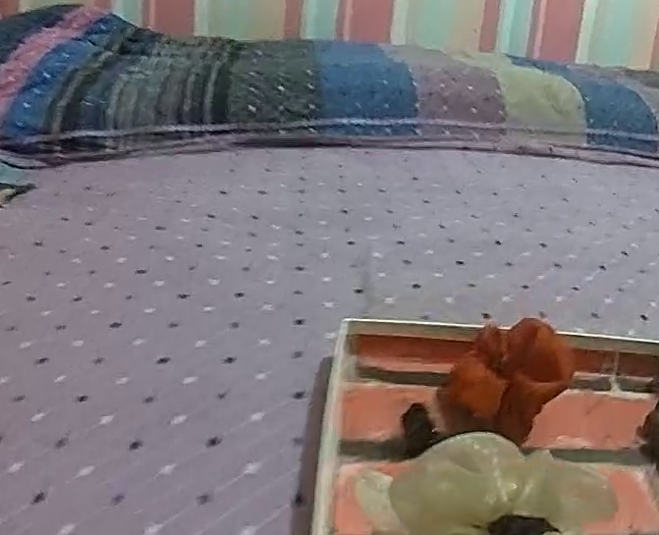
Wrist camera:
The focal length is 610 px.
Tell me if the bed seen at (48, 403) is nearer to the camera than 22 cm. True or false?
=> False
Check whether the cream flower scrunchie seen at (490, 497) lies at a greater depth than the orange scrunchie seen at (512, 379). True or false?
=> False
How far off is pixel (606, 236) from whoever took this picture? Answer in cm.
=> 70.2 cm
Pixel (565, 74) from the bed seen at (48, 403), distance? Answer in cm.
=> 116.8 cm
